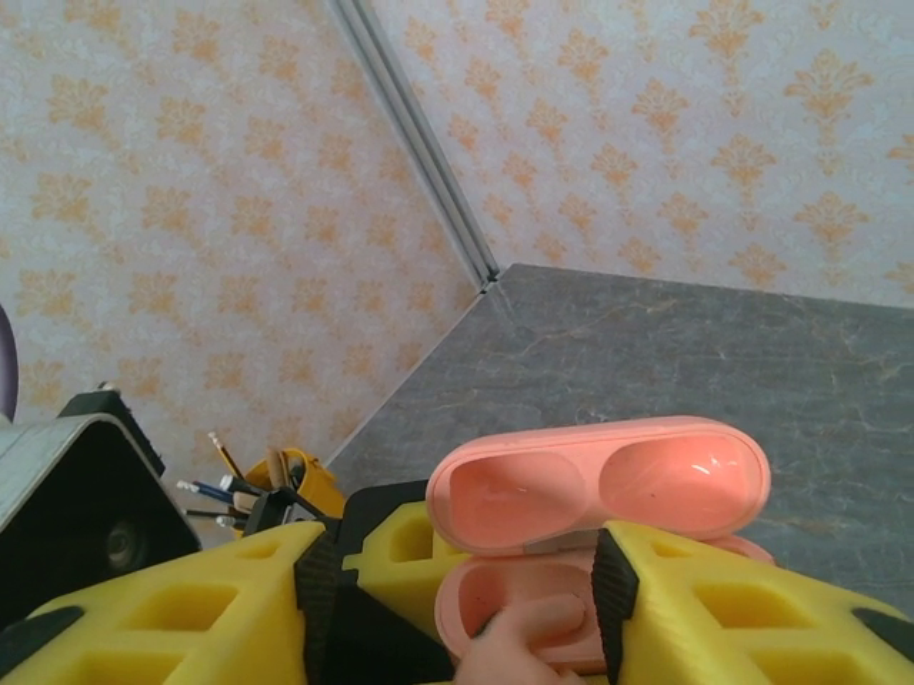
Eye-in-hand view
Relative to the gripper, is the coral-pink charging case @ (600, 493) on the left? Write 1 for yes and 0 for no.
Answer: 0
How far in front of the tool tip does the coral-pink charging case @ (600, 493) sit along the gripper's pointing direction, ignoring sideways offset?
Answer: 0.009 metres
